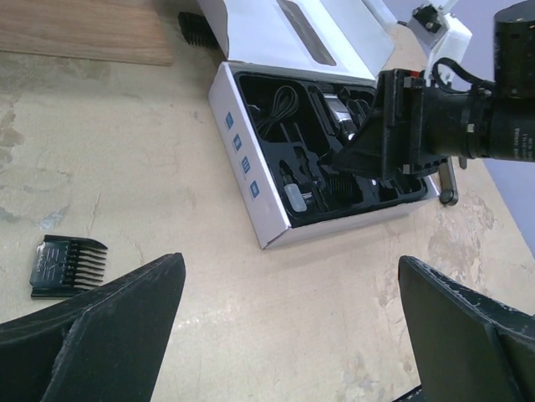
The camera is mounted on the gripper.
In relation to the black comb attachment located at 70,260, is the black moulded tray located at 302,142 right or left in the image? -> right
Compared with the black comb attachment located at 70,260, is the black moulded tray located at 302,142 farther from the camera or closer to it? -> farther
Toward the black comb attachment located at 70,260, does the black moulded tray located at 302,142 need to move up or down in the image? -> down
